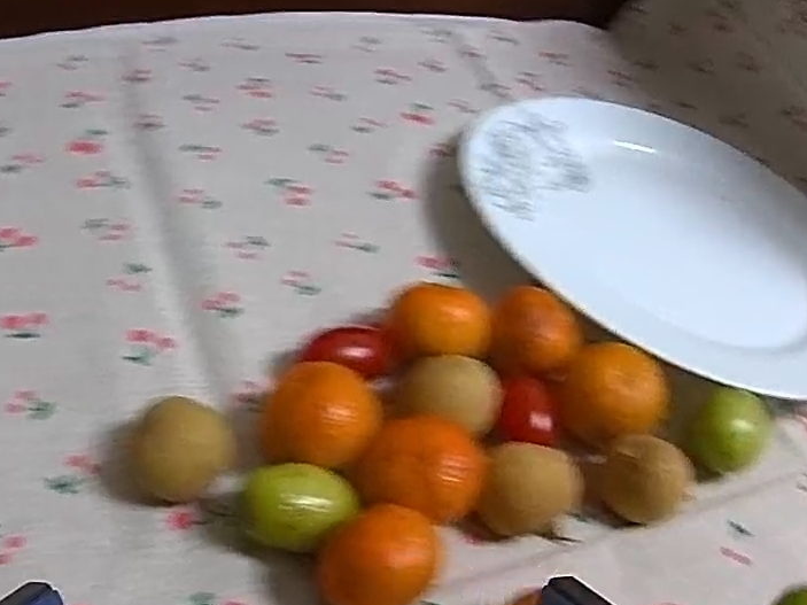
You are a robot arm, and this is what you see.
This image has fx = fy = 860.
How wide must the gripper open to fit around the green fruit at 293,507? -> It's about 3.0 cm across.
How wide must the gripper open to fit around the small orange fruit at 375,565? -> It's about 3.2 cm across.
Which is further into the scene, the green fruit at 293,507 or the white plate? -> Looks like the white plate.
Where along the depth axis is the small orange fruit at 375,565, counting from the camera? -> Estimated at 20.2 cm.
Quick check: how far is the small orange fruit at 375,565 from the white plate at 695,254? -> My estimate is 23.1 cm.
